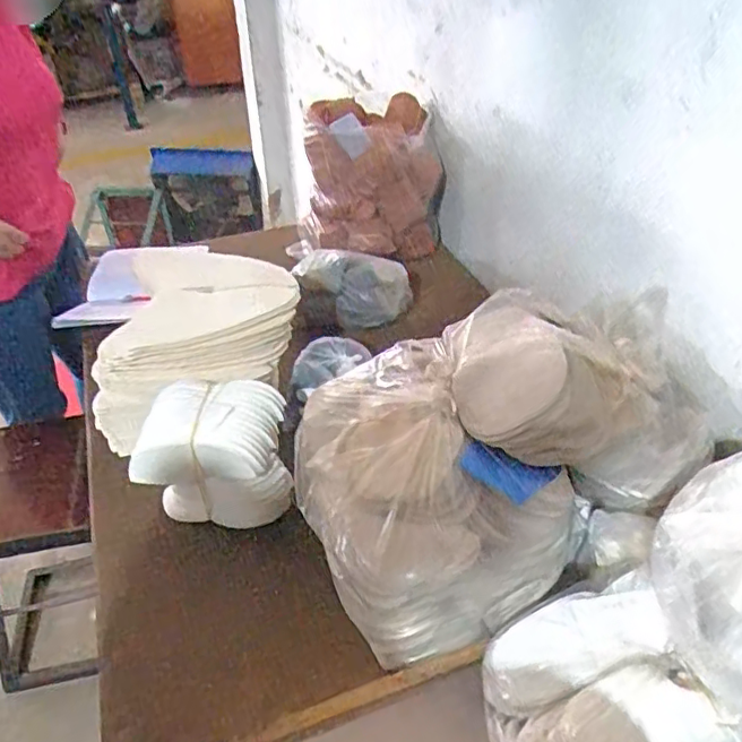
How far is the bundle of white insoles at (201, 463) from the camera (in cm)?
79.2
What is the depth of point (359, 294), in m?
1.01
